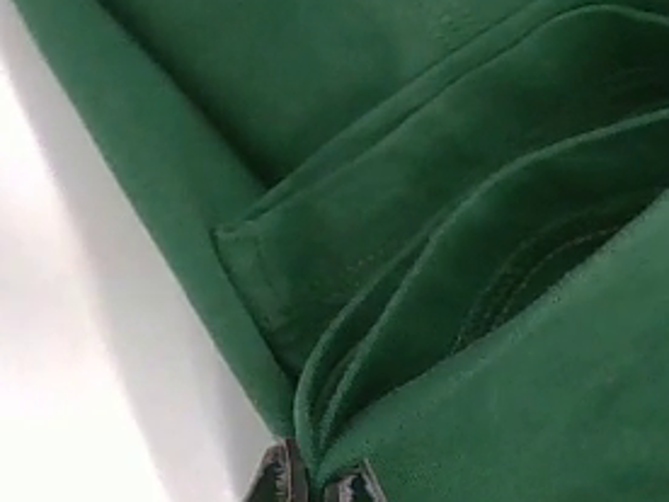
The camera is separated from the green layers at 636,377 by 0.178 m.
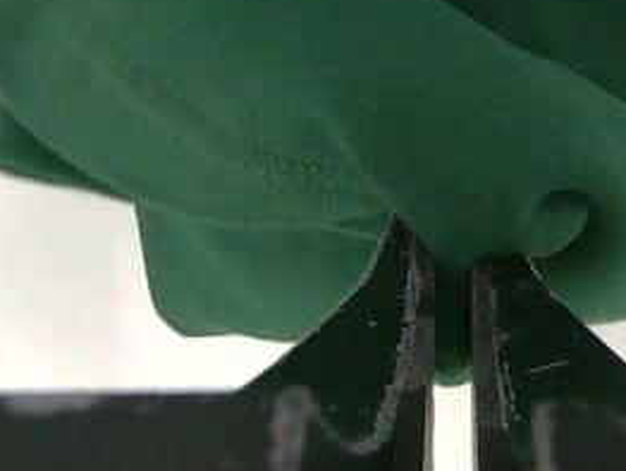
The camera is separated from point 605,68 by 0.201 m.
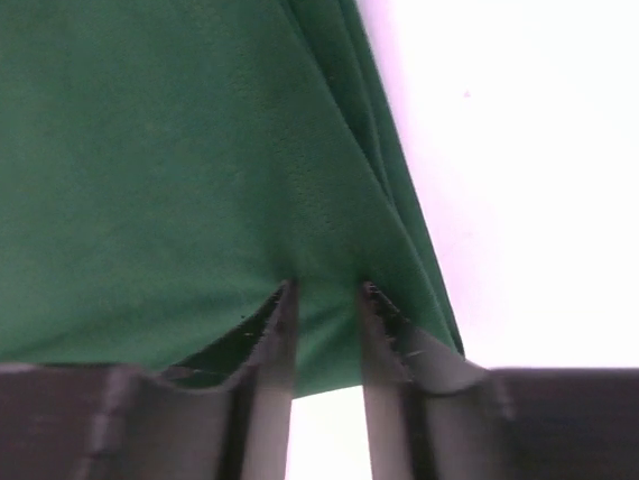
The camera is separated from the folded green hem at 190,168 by 0.139 m.
